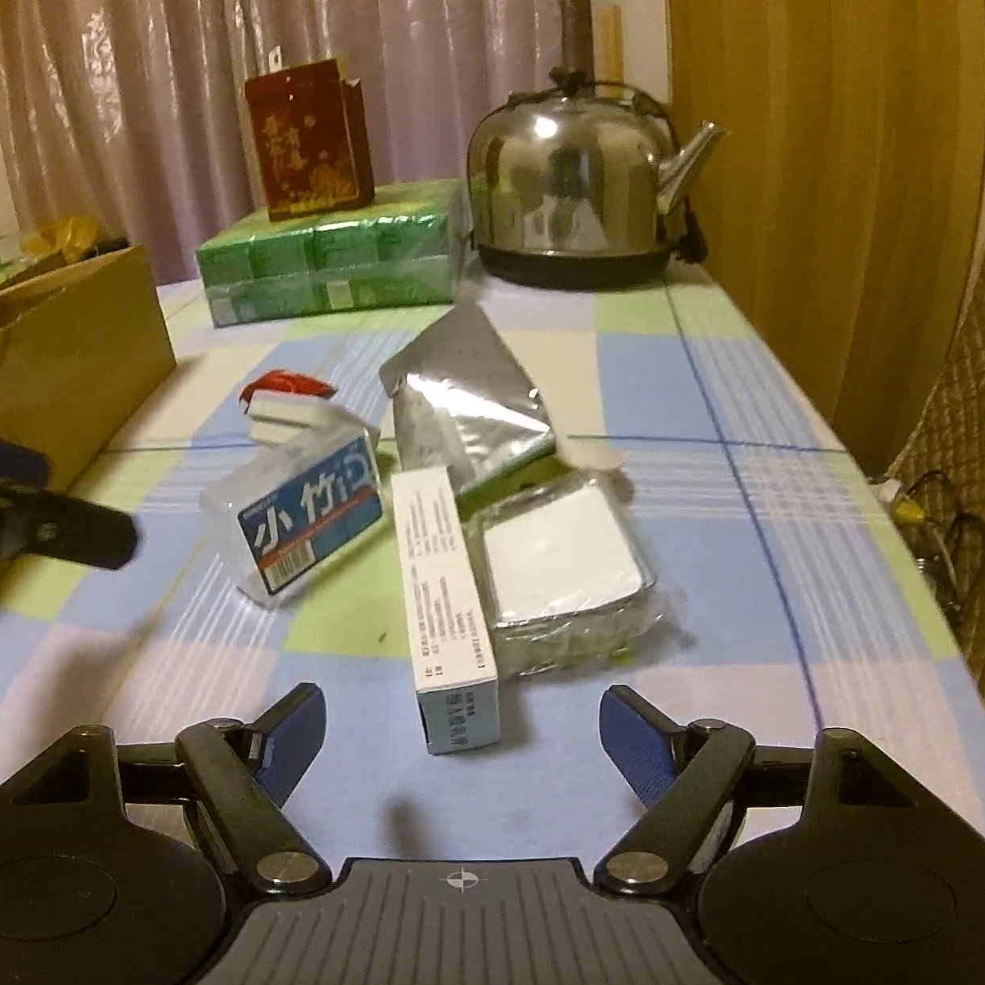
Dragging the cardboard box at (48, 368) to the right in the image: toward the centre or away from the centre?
Toward the centre
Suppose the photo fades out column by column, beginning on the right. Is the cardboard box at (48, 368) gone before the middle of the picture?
No
